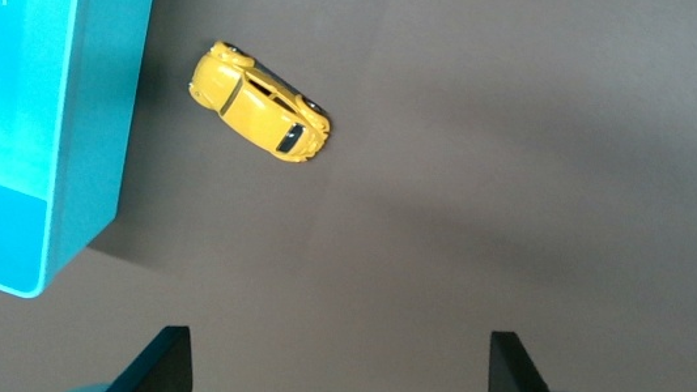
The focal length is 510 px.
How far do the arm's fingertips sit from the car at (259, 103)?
0.222 m
